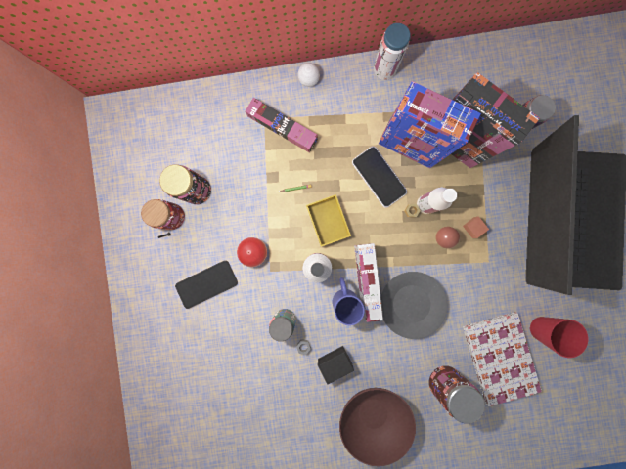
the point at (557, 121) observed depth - 85.9 cm
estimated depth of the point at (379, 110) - 86.8 cm
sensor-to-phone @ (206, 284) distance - 85.0 cm
